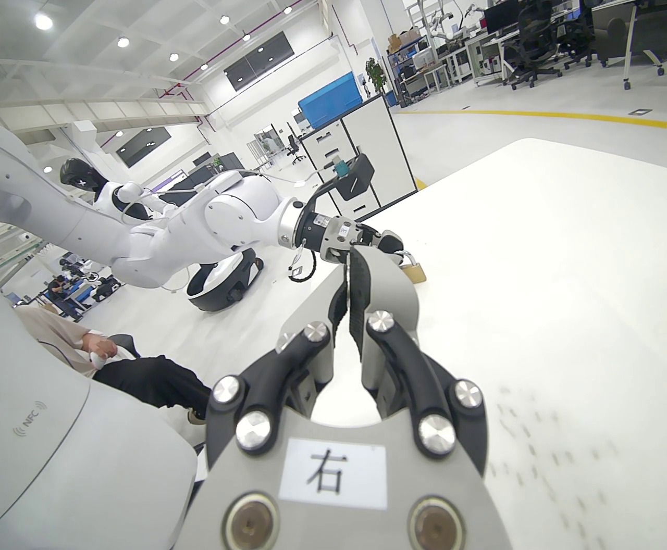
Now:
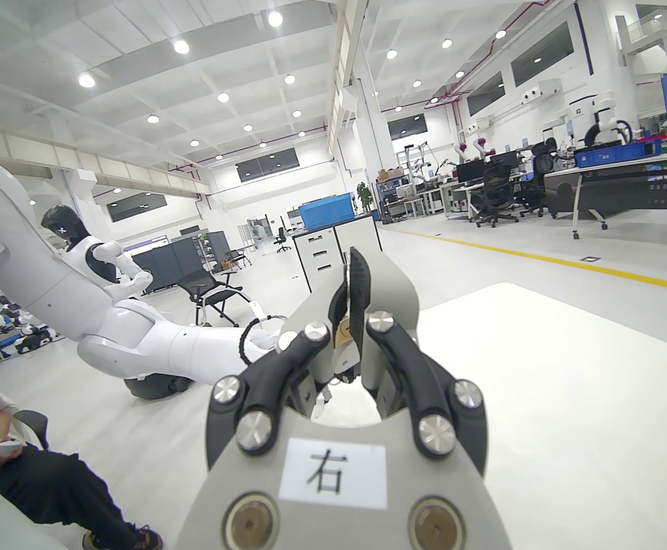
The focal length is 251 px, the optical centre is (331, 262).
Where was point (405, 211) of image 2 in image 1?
[426, 86]
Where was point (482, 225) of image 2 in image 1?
[518, 86]
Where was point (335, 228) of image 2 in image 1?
[343, 119]
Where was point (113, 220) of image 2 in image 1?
[128, 165]
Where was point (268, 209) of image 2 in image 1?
[272, 117]
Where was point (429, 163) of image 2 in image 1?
[451, 14]
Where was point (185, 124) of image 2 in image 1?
[157, 36]
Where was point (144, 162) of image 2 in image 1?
[132, 95]
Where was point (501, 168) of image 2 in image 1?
[540, 6]
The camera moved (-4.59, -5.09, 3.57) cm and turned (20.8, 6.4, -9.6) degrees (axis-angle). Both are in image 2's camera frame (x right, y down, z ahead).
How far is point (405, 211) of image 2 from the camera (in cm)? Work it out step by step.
In image 1: (426, 86)
Lens distortion: small
Without the rotation = (426, 86) rotated by (-20.8, -6.4, 9.6) degrees = (400, 214)
Disparity in x = 400 − 405 = -5 px, too small to triangulate
Depth by eye ≈ 678.7 cm
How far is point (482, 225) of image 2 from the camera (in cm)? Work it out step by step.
In image 1: (518, 86)
Lens distortion: too large to triangulate
Depth by eye ≈ 450.6 cm
